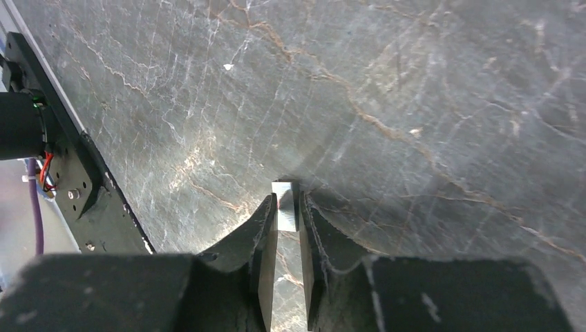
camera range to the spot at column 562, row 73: 0.092 m
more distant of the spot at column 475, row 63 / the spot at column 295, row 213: the spot at column 295, row 213
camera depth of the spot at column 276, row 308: 0.178 m
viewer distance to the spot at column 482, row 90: 0.104 m
